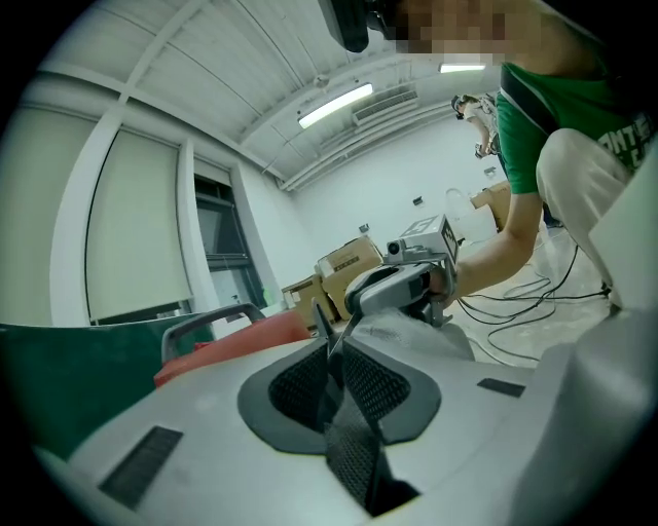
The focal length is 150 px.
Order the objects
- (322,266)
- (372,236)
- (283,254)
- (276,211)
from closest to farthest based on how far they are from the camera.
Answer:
(322,266), (283,254), (276,211), (372,236)

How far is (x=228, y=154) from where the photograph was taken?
1.65 metres

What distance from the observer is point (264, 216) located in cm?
197.2

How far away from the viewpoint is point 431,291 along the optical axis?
0.586ft

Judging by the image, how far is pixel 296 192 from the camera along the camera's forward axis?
3.12 metres

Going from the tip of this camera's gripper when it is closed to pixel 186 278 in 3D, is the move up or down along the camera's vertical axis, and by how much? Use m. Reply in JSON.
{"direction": "down", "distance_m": 0.075}

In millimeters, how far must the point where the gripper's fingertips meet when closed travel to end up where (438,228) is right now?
168

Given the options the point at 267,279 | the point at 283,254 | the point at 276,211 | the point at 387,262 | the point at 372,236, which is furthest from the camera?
the point at 372,236

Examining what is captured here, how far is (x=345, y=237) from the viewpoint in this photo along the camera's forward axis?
2.85 meters

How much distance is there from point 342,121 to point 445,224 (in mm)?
3036

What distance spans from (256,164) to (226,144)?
781 millimetres

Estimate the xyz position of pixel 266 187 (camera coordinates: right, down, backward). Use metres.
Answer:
(-1.077, -1.262, -2.346)

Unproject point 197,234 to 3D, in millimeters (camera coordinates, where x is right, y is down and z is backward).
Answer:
(-1065, -223, -1008)

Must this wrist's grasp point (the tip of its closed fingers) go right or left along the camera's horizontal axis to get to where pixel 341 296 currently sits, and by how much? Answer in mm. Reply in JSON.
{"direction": "right", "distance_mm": 88}

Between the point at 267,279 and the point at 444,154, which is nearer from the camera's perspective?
the point at 267,279

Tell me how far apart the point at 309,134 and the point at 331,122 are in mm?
409

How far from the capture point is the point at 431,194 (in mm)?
2306

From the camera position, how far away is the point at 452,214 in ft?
6.92

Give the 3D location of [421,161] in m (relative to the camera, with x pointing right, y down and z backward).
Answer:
(1.637, -1.841, -2.302)

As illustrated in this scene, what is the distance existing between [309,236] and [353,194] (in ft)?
3.83

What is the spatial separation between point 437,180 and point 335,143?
1931 millimetres

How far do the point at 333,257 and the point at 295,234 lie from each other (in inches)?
53.96

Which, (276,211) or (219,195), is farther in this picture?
(276,211)

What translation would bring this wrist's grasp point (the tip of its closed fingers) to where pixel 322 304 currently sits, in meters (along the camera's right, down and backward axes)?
(-0.091, 0.344, -1.320)

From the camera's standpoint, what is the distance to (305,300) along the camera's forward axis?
1.47 m

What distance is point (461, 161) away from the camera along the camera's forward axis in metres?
2.02
